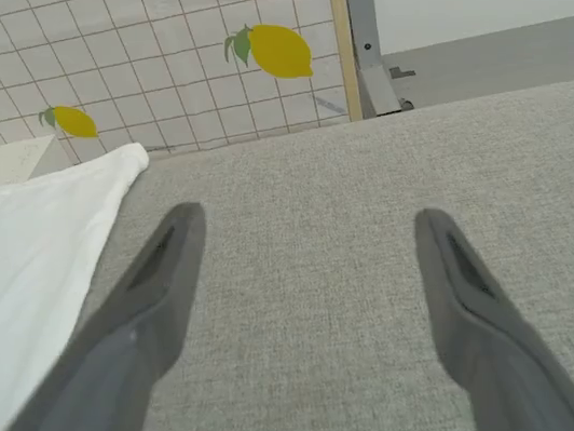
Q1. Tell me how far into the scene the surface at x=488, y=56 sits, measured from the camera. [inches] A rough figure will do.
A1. 37 inches

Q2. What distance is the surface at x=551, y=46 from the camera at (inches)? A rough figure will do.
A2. 37 inches

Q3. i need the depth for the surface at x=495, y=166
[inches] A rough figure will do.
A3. 9 inches

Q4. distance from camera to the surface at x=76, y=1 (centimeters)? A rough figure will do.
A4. 69 centimeters

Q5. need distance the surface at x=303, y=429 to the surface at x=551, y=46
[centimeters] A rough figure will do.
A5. 99 centimeters

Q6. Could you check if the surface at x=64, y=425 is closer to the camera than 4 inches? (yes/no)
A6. yes

